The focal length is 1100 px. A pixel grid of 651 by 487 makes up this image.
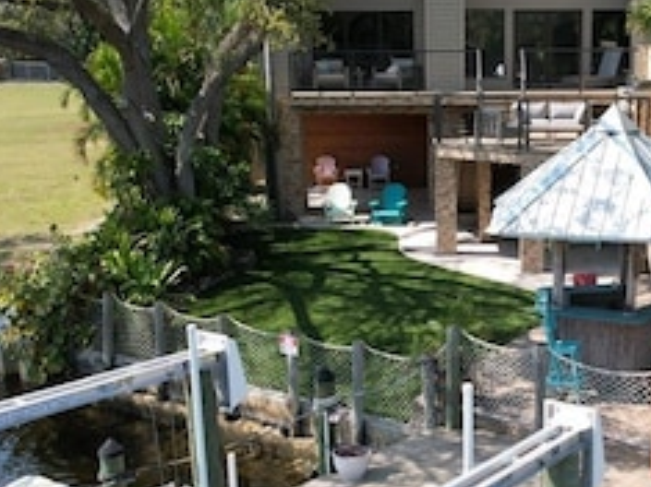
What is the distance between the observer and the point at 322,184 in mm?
29129

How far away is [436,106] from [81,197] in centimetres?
1183

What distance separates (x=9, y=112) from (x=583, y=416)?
171 ft

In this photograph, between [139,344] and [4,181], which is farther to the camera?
[4,181]

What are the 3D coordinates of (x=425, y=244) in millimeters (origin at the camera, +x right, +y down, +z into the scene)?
(2179, 35, 23788)

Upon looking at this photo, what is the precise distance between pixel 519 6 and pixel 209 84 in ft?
34.7

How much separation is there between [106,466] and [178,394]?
650 centimetres

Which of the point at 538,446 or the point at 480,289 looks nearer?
the point at 538,446

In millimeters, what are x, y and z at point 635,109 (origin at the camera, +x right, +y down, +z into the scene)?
(6702, -2912, 23358)

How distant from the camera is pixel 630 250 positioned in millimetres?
15216

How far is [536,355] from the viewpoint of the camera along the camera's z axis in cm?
1369

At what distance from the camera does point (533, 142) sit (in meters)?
23.0

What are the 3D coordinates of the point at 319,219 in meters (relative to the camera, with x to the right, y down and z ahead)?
(-0.08, -0.55, 26.69)

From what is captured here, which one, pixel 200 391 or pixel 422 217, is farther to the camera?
pixel 422 217

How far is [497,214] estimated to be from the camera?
15.4 metres

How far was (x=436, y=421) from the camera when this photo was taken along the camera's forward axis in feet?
48.6

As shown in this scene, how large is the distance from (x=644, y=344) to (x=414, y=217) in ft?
41.1

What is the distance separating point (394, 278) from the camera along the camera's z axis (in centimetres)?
2110

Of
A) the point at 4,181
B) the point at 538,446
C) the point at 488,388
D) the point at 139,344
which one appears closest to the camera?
the point at 538,446

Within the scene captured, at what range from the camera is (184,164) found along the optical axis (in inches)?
900

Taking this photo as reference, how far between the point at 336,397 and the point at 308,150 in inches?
631

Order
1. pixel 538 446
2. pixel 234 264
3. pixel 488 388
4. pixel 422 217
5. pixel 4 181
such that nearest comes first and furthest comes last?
pixel 538 446 < pixel 488 388 < pixel 234 264 < pixel 422 217 < pixel 4 181

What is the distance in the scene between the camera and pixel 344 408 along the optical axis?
1529 centimetres
